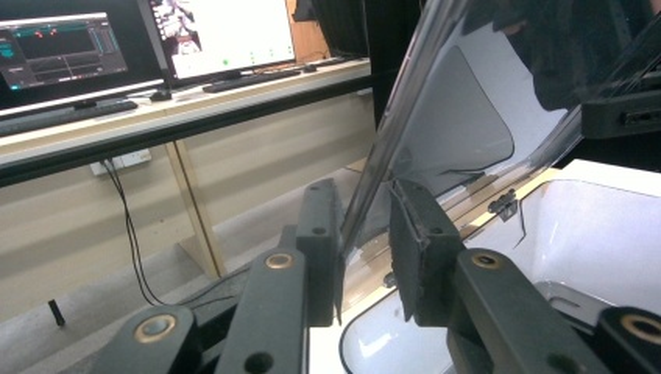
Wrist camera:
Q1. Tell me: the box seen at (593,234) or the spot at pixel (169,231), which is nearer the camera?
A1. box seen at (593,234)

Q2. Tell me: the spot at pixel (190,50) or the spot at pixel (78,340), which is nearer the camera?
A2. spot at pixel (78,340)

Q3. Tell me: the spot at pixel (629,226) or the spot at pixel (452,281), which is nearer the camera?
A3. spot at pixel (452,281)

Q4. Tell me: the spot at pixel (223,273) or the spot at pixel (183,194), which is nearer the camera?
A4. spot at pixel (183,194)

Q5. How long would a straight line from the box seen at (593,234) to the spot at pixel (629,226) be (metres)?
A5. 0.02

